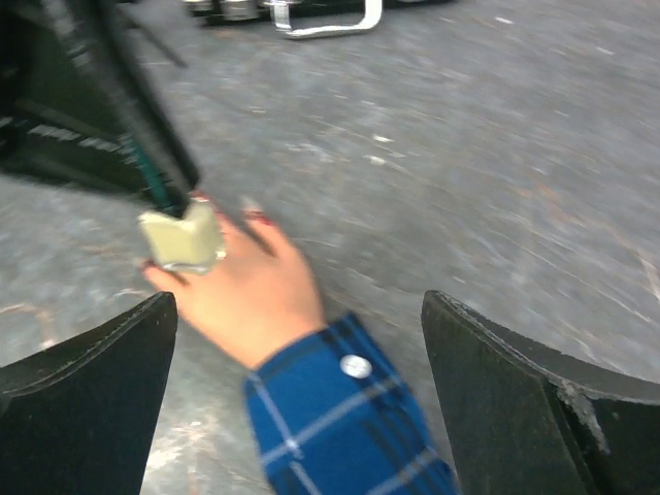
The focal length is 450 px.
- the surface at (34,101)–the surface at (499,218) distance (cm): 30.0
- the surface at (104,268)–the surface at (492,466) distance (cm): 31.8
- the surface at (565,222)–the surface at (350,143) distance (cm): 17.8
- the surface at (34,101) distance from viewpoint (cm): 15.5
- more distant of the surface at (104,268) / the surface at (492,466): surface at (104,268)
- the surface at (499,218) or the surface at (180,92) in front: surface at (499,218)
- the surface at (565,222) depth from viewpoint (cm): 33.7
- the surface at (350,143) depth estimate (cm): 38.6
